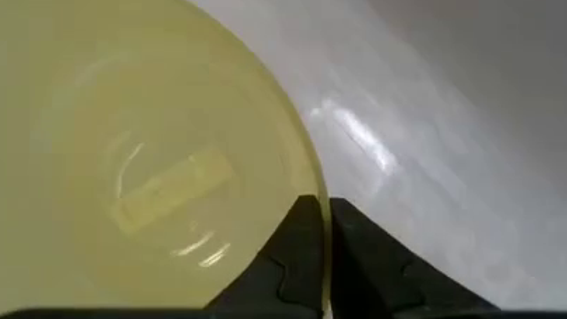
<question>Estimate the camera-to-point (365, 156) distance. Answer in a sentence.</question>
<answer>Along the camera's viewing axis, point (365, 156) is 219 mm out.</answer>
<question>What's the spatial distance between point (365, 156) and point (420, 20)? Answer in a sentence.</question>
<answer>The Euclidean distance from point (365, 156) to point (420, 20) measures 78 mm.</answer>
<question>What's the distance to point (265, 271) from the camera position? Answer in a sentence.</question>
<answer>Point (265, 271) is at a depth of 69 mm.</answer>
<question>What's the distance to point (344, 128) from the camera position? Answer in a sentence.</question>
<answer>The range from the camera to point (344, 128) is 223 mm.</answer>
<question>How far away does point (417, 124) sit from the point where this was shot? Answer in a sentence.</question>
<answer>The depth of point (417, 124) is 219 mm.</answer>
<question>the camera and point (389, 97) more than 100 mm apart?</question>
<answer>Yep.</answer>
